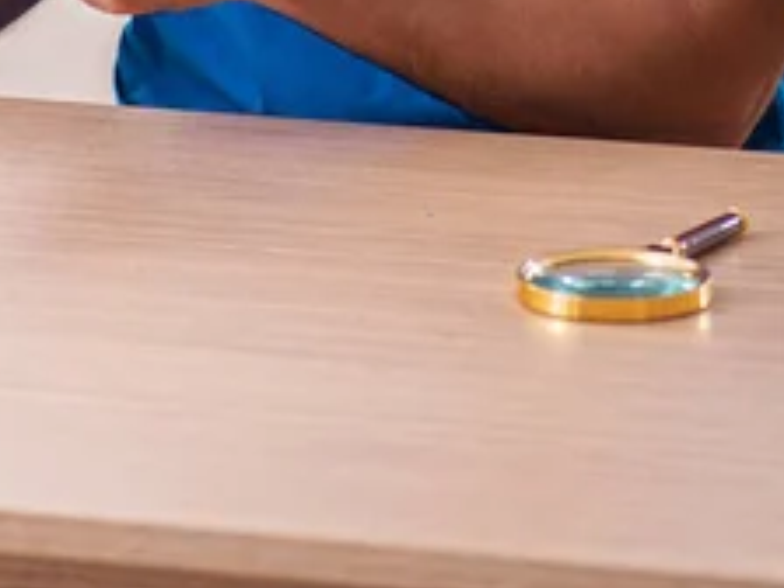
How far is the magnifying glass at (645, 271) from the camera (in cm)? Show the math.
Opposite edges: (517, 288), (747, 230)
Actual size ≈ 9.8 cm
Size in the image = √((747 - 517)² + (288 - 230)²) = 237 px
Focal length ≈ 3830 px
Distance = focal length · actual size / size in the image = 3830 · 9.8 / 237 = 158.4 cm
